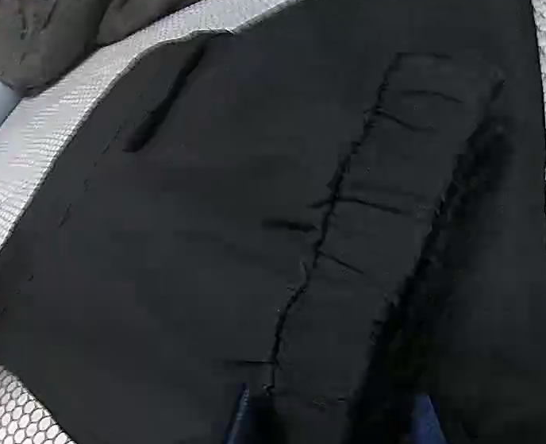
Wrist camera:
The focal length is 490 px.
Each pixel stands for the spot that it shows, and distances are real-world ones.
Can you estimate how far the spot at pixel (430, 209) is from the spot at pixel (34, 7)?
Answer:
91.3 centimeters
Is the spot at pixel (466, 110) farther from the camera than the spot at pixel (535, 341)?
Answer:
Yes
depth from camera for the spot at pixel (29, 409)
Answer:
21.5 centimeters
is the camera less than 170 centimeters away from the spot at pixel (34, 7)
Answer:
Yes
From the camera, how far is the spot at pixel (430, 209)?
Answer:
14.7 centimeters
